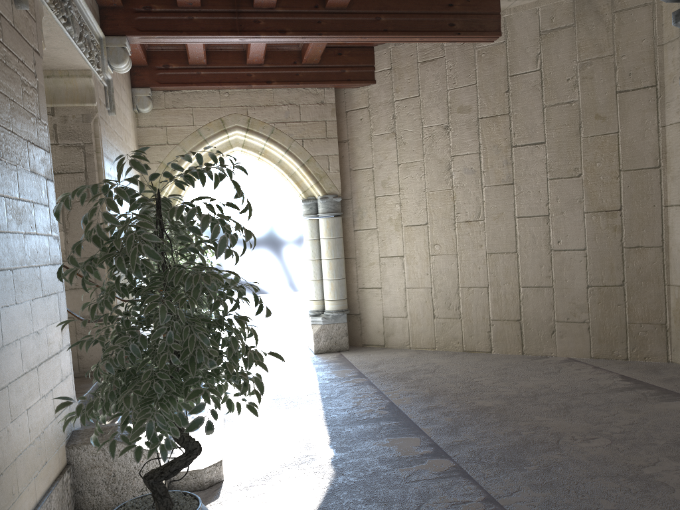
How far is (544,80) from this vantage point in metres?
5.48

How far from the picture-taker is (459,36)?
5078mm

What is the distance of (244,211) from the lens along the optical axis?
2219 millimetres

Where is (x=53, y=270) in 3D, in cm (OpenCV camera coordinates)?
(-135, -6, 277)

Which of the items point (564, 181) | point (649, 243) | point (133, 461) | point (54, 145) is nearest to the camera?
point (133, 461)

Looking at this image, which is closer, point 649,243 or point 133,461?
point 133,461

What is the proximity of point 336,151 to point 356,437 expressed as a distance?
372 centimetres

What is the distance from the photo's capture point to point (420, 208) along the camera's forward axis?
6.29 meters

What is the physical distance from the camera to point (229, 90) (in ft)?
20.6

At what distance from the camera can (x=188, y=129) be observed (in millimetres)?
6224

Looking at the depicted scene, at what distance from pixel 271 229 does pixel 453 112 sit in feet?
10.8

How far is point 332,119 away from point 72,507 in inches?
192

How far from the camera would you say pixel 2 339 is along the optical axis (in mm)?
2096

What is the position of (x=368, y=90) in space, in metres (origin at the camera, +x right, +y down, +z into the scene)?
(0.32, -2.12, 6.50)

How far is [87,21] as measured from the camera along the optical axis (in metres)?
3.97

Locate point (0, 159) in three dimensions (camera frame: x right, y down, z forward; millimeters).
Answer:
(-1276, -461, 2211)

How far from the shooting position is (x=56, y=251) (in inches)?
112

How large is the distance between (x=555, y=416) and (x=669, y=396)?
3.14 feet

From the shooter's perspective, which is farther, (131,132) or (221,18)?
(131,132)

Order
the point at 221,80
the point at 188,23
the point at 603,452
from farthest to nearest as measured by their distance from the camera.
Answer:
the point at 221,80 > the point at 188,23 > the point at 603,452

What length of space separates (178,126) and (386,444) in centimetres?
422

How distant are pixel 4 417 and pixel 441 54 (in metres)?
5.31
